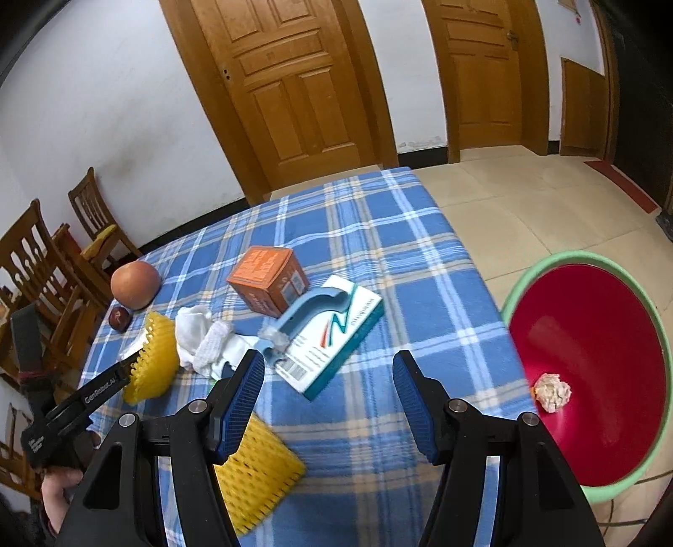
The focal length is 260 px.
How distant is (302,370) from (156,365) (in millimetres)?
129

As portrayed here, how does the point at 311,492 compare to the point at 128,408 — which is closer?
the point at 311,492

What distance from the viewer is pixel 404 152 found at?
1404mm

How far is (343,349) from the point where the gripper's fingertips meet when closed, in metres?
0.04

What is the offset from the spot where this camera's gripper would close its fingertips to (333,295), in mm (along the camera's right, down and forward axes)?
(0, -32, 48)

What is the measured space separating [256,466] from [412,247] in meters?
0.22

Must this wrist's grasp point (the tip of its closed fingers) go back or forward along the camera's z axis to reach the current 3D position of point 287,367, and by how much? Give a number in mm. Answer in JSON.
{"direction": "forward", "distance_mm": 38}

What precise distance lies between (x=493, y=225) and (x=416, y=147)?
728 millimetres

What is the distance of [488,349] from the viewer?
151mm

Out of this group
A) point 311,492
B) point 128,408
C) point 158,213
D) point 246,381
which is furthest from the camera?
point 158,213

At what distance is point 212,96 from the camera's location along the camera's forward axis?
1063mm

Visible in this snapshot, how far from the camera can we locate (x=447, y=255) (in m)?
0.21

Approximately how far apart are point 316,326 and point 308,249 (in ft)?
0.37

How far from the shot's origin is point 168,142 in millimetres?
1157

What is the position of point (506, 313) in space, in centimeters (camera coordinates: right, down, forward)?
(15.2, 2.2, 18.8)

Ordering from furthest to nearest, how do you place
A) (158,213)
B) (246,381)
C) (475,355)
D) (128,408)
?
(158,213) > (128,408) > (475,355) > (246,381)

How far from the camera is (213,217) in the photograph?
1606 mm

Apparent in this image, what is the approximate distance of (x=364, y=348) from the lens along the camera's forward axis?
0.18 metres

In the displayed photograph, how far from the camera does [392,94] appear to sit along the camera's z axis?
1.12m

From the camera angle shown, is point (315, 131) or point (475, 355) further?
point (315, 131)

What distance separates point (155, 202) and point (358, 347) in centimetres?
186.7

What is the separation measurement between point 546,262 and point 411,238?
0.483ft

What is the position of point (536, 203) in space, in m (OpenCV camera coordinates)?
(1.107, -0.458, 1.017)

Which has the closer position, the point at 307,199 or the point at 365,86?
the point at 307,199

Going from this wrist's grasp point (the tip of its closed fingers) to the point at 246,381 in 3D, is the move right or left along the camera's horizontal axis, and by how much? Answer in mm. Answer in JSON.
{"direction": "left", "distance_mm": 34}

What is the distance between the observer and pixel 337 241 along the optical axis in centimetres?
26.6

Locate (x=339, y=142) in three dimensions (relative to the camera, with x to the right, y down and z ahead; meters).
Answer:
(0.053, -0.962, 1.532)
